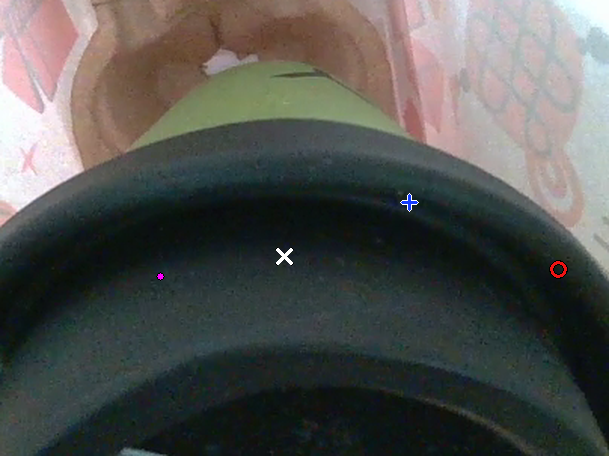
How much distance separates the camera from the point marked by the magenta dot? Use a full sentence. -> The distance from the camera to the point marked by the magenta dot is 6.1 cm.
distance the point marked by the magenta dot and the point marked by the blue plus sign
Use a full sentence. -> The point marked by the magenta dot and the point marked by the blue plus sign sit about 2.7 cm from each other.
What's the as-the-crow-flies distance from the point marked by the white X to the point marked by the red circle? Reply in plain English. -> Straight-line distance, the point marked by the white X to the point marked by the red circle: 3.2 cm.
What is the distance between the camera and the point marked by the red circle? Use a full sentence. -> Relative to the camera, the point marked by the red circle sits at a depth of 6.8 cm.
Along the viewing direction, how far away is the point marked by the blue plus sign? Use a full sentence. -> The range from the camera to the point marked by the blue plus sign is 6.4 cm.
